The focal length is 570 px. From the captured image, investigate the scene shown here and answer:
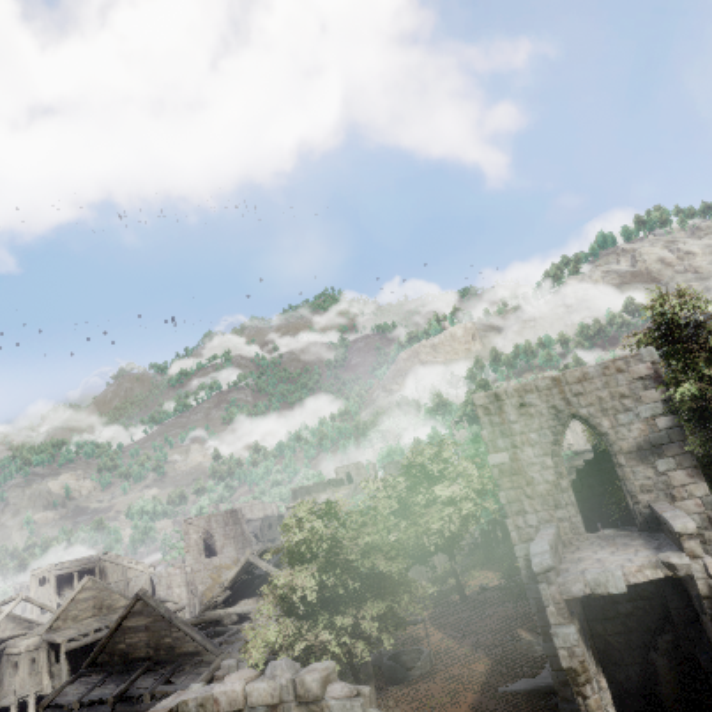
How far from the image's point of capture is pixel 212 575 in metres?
59.5

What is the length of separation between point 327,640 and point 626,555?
1007cm

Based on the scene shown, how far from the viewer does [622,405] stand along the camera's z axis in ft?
61.8

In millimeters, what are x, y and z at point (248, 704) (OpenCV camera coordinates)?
(-1922, 6082, 10394)

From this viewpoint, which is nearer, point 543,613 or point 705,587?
point 705,587

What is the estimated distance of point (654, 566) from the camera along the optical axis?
13.7 metres

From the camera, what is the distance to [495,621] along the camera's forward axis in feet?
89.5

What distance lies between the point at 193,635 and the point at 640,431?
69.8 ft

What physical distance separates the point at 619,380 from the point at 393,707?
551 inches

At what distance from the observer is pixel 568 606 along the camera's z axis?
1411 cm

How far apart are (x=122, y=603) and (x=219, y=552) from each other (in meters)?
13.3

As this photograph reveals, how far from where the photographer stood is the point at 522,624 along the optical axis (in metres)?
26.3

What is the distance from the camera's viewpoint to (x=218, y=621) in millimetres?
34709

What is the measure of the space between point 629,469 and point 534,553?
6.44m

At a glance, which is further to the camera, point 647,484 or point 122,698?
point 122,698

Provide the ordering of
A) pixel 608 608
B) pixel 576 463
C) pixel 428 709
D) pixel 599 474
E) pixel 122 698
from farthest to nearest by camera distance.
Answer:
pixel 576 463, pixel 122 698, pixel 599 474, pixel 428 709, pixel 608 608

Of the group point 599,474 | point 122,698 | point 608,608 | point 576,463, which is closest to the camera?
point 608,608

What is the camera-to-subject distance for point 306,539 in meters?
20.2

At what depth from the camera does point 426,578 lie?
161 feet

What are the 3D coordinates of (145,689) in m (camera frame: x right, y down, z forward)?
(-9.22, 14.47, 25.53)

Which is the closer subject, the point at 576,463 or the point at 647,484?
the point at 647,484

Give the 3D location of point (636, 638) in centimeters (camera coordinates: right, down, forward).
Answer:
(829, 834, 1791)

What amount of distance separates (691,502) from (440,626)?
49.6ft
